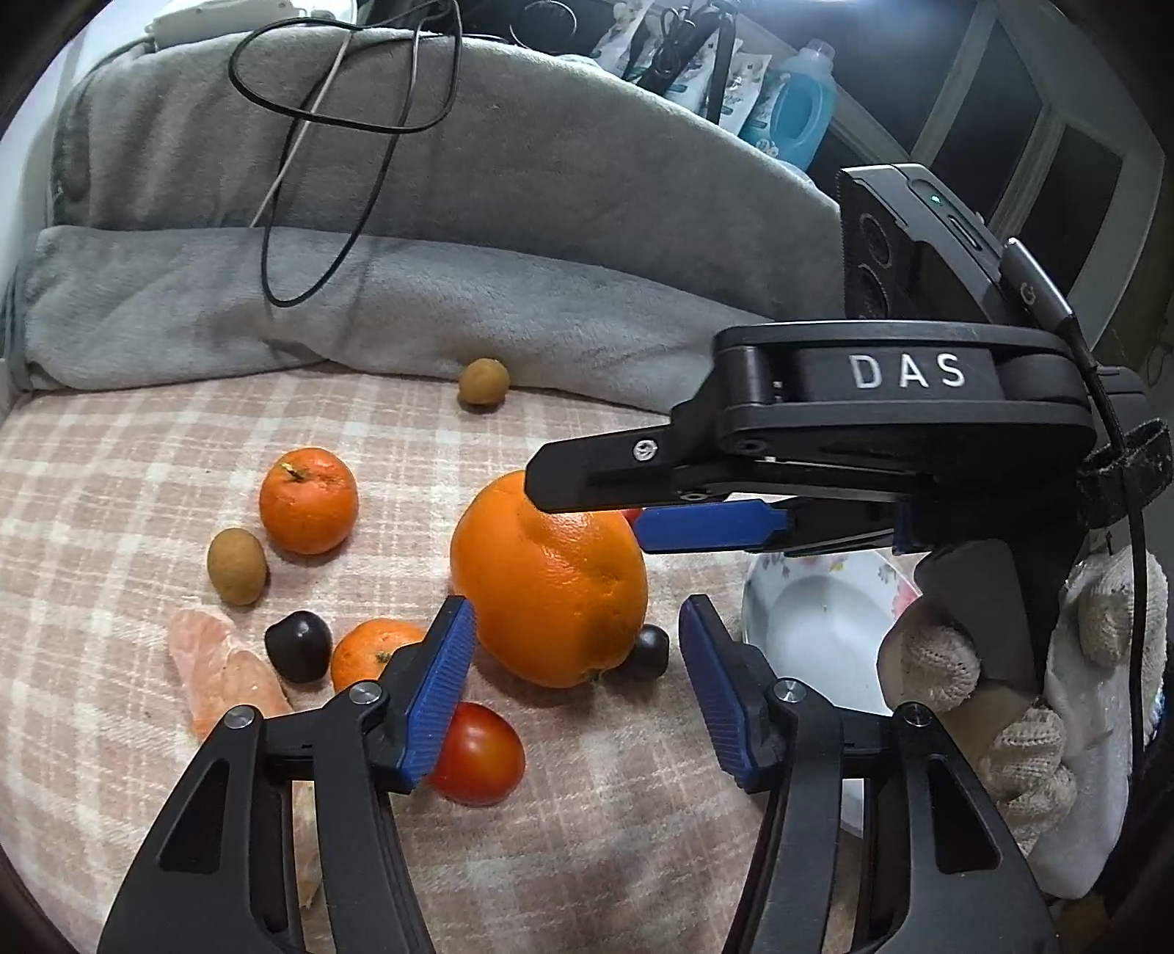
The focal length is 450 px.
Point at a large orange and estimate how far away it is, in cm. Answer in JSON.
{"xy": [556, 588], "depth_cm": 12.2}
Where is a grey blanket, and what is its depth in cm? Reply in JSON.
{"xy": [658, 223], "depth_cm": 26.1}
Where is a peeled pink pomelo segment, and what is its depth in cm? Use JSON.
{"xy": [221, 674], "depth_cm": 9.6}
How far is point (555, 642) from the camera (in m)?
0.123
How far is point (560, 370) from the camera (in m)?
0.264
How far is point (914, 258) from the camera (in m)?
0.081
